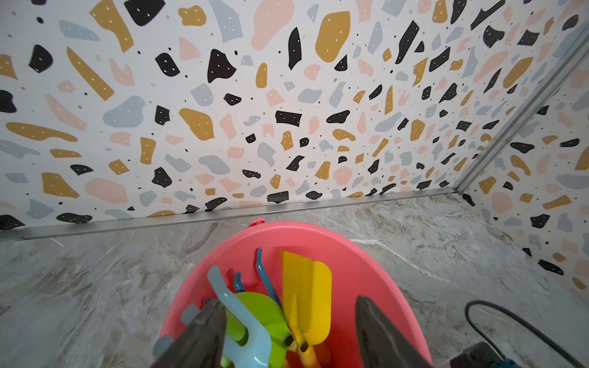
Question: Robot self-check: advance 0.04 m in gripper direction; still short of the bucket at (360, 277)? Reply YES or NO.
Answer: YES.

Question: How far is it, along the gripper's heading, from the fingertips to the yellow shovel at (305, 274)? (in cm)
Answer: 8.6 cm.

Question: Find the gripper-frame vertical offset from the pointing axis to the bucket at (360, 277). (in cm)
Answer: Down by 9.3 cm.

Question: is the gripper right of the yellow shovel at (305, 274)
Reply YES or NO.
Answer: NO.

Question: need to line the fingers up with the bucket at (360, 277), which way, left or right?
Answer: Right.

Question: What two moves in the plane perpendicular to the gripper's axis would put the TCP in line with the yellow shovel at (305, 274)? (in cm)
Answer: Right by 1.4 cm and down by 7.2 cm.

